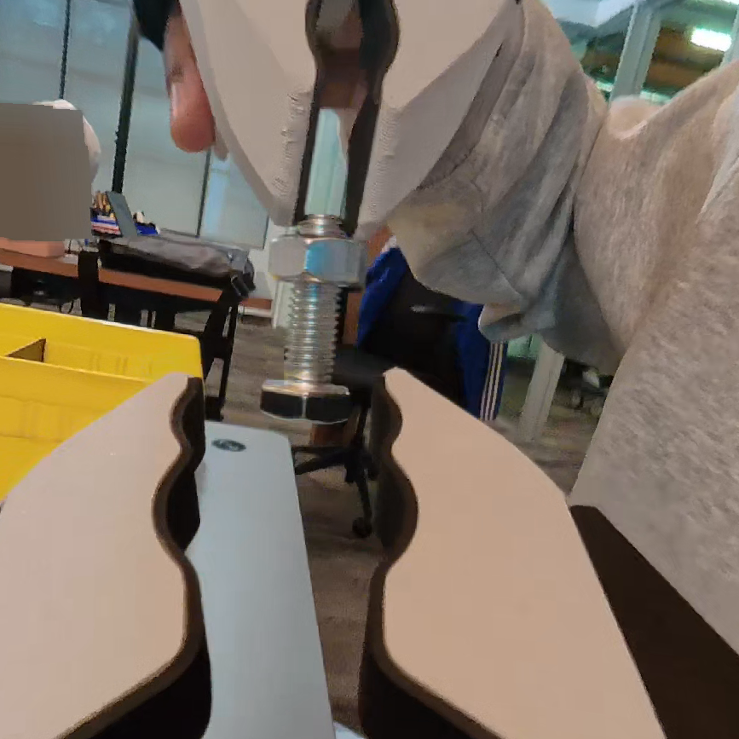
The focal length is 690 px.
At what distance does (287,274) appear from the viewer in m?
0.125

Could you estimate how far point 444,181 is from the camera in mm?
336

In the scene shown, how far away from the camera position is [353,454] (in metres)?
2.575

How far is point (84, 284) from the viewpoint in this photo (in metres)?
1.711

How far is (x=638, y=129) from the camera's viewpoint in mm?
361

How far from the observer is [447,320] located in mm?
2501

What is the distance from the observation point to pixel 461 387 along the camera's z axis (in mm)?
2523

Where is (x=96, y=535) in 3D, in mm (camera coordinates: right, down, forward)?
(-36, 22, 84)

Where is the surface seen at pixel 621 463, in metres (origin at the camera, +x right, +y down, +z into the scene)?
(0.102, 0.042, 0.297)

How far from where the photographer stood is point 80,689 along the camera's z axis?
0.064 meters

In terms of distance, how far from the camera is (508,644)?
0.241 ft
